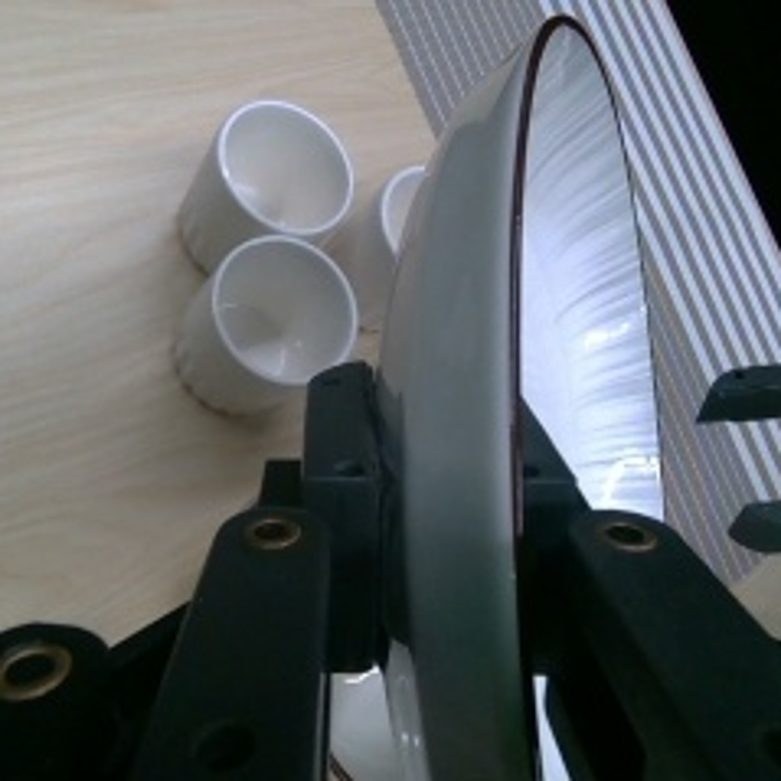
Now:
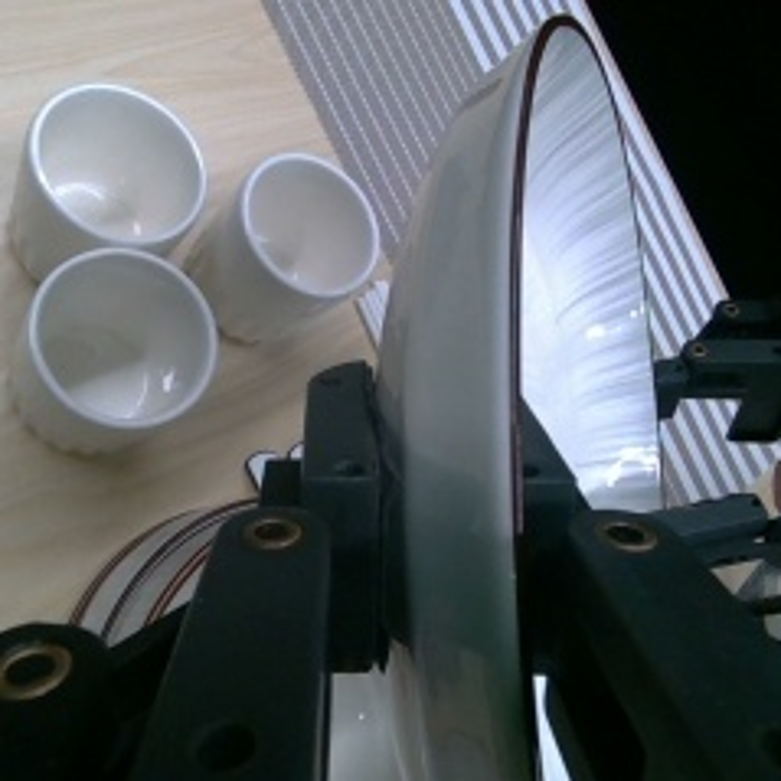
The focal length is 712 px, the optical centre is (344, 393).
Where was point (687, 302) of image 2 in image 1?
[772, 327]
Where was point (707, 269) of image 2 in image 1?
out of view
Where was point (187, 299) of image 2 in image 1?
[334, 281]
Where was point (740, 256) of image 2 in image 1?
out of view
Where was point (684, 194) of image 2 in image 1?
[773, 225]
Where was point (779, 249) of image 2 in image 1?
out of view
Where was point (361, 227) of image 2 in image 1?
hidden
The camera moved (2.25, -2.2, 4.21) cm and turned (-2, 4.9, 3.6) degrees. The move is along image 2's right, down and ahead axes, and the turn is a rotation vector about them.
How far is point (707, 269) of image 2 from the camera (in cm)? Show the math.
In image 1: out of view, so can't triangulate
Depth ≈ 55.8 cm
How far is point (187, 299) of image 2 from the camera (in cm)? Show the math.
In image 1: (334, 281)
Lens distortion: small
Without the rotation = (334, 281) rotated by (2, -4.9, -3.6) degrees = (265, 258)
Disparity in x = 265 − 187 = 78 px
Pixels from centre = 265 − 344 = -79 px
Depth = (focal length × move right − pixels from centre × move ahead) / disparity = (712 × 2.25 − (-79) × 4.21) / 78 = (1602 − (-332.59)) / 78 = 1934.59 / 78 = 24.8 cm
